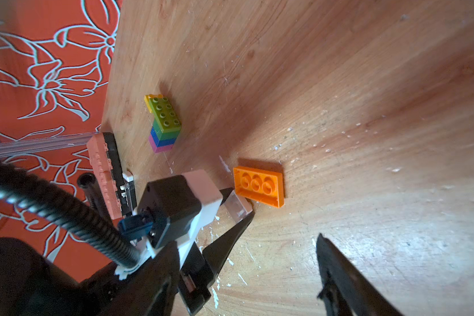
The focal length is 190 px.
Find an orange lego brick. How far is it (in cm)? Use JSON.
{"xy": [258, 184], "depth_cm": 21.0}
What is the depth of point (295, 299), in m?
0.21
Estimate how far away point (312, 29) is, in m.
0.15
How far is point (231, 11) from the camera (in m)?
0.21
